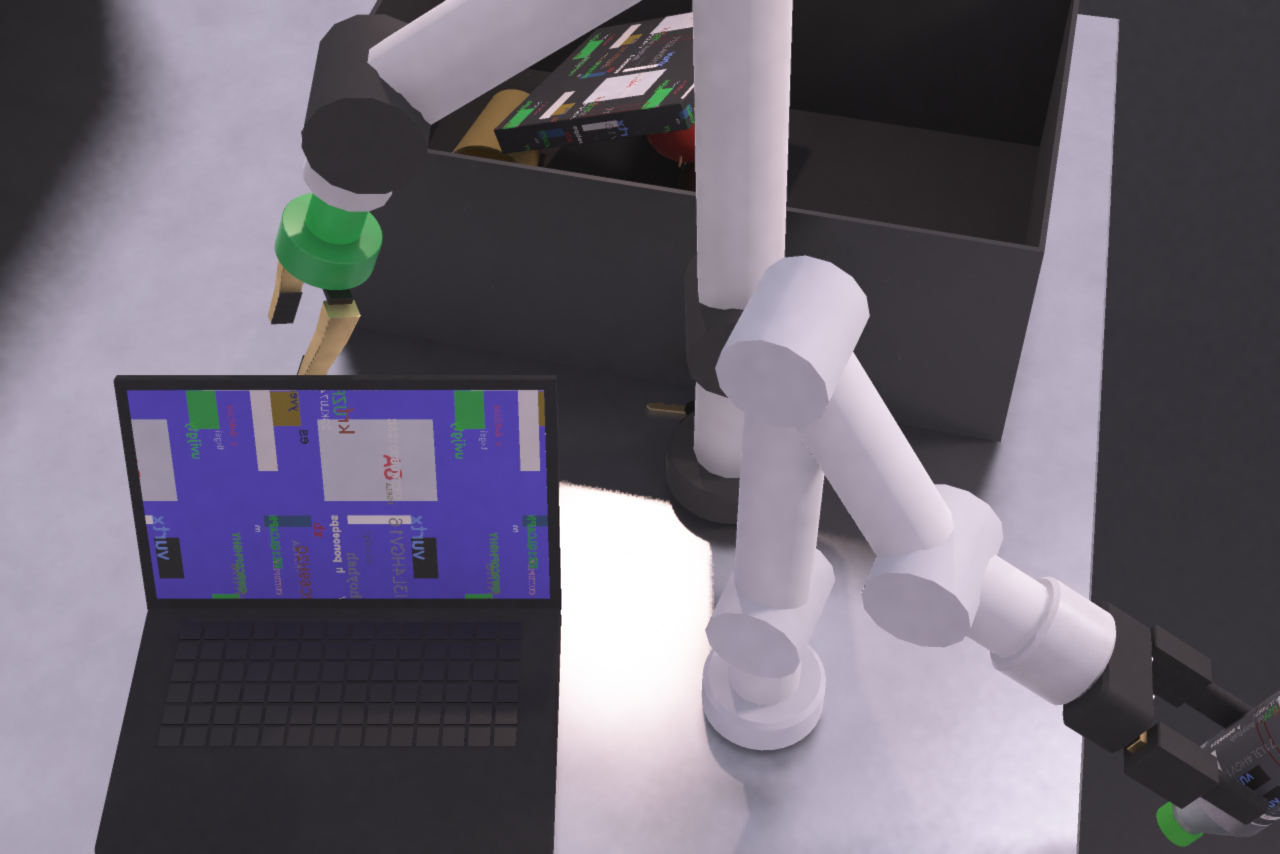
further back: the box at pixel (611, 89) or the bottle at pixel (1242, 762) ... The box
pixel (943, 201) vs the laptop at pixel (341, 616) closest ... The laptop at pixel (341, 616)
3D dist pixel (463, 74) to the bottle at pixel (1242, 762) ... 0.67 meters
